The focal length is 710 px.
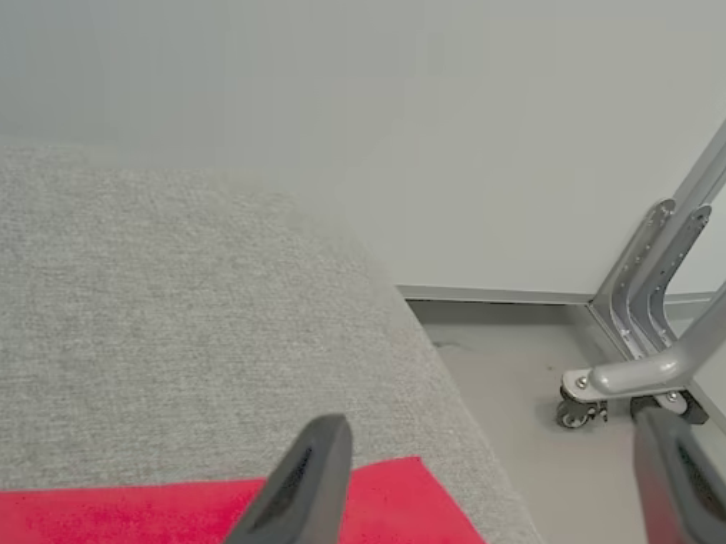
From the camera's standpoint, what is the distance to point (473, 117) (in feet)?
2.017

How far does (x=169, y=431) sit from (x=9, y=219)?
94 millimetres

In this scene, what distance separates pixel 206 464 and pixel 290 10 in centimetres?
41.6

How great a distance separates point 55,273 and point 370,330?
0.100 meters

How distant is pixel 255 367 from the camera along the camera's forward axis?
0.227 metres

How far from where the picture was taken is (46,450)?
182 mm

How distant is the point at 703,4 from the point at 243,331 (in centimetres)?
50.3

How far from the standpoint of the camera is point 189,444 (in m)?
0.196

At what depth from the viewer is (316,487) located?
90 millimetres

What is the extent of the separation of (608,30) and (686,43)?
3.02 inches

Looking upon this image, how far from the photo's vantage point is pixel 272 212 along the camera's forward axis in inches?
11.84

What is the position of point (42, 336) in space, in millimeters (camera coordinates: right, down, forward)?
(-87, 19, 209)

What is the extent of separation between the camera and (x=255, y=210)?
0.296 metres

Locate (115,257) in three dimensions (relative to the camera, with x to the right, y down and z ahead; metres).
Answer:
(-0.078, -0.003, 0.245)

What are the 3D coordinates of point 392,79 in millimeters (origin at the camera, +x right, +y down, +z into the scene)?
(25, -150, 583)

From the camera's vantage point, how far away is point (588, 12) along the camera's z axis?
55.2 centimetres

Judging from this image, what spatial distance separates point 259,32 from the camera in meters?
0.545
